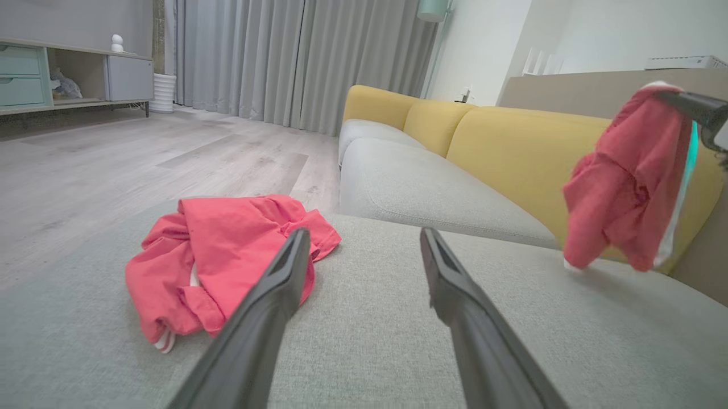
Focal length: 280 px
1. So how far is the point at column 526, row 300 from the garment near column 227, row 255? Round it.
13 inches.
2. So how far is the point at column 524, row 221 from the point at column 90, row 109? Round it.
130 inches.
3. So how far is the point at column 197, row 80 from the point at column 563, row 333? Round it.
163 inches.
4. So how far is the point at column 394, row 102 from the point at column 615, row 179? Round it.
103 inches.
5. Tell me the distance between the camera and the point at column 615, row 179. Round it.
14 inches.
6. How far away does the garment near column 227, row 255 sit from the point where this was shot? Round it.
11 inches.
